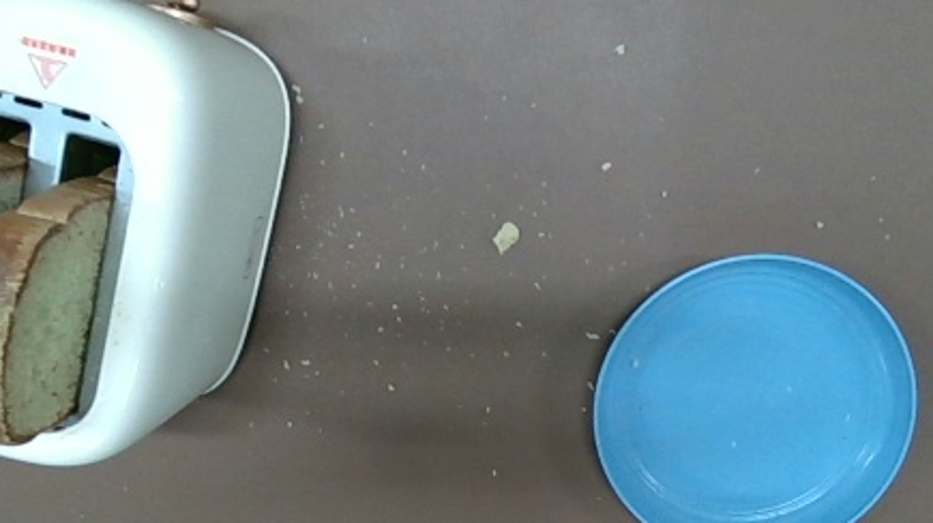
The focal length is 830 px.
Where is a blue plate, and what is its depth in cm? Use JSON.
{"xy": [753, 395], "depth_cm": 52.7}
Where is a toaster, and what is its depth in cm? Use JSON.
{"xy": [144, 91], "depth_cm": 35.5}
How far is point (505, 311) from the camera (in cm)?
52.9
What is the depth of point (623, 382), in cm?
52.6
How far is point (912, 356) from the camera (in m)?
0.523
